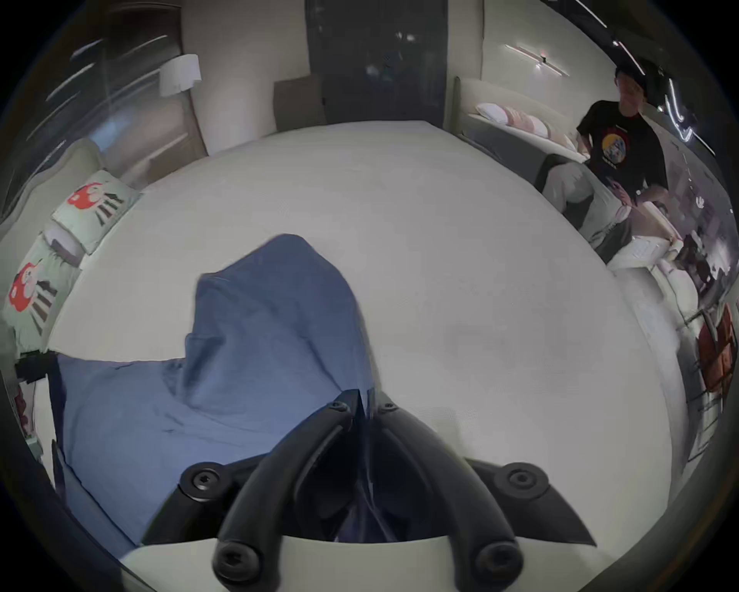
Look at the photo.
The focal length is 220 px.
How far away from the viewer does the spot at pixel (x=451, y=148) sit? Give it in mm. 488 mm
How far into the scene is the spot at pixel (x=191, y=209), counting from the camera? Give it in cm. 33.4 cm
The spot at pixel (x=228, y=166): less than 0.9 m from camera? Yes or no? yes
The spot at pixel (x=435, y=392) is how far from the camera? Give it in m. 0.135 m
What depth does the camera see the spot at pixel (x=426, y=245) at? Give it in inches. 8.7 in
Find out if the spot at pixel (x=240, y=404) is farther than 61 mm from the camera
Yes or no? yes
